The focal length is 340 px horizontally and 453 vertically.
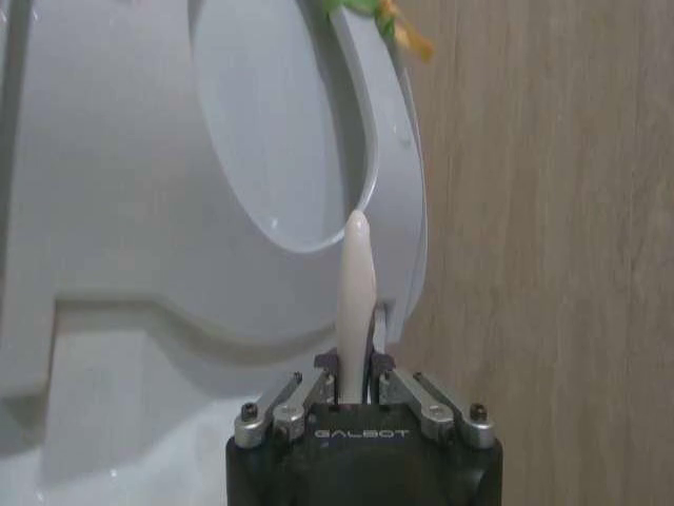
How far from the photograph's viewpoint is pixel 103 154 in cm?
20.8

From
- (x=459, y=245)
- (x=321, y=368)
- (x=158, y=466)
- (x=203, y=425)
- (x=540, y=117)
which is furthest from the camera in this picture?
(x=459, y=245)

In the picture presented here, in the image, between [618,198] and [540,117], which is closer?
[618,198]

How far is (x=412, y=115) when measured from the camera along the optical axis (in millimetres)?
450

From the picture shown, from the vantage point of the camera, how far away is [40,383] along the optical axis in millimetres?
213

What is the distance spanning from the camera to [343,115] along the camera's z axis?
43.8cm

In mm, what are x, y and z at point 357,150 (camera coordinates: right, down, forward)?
(21, -93, 419)

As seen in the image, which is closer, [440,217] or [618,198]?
[618,198]

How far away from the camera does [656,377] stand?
0.50m

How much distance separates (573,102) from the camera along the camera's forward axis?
1.962 ft

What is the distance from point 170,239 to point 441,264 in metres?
0.62

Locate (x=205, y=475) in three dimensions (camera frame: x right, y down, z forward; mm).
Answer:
(-105, 132, 266)

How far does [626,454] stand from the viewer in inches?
20.26

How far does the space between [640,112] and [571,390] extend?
350 millimetres

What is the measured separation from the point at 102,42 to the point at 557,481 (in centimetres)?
74.1

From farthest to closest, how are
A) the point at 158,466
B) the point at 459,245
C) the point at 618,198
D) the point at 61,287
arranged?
the point at 459,245 → the point at 618,198 → the point at 158,466 → the point at 61,287

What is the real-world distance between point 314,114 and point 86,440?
0.33 meters

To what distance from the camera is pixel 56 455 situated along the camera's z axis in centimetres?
21.8

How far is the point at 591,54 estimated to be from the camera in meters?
0.59

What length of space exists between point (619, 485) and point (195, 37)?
731 millimetres

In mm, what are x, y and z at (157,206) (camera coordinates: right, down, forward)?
(-124, -23, 232)

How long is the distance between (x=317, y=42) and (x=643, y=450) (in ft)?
2.11
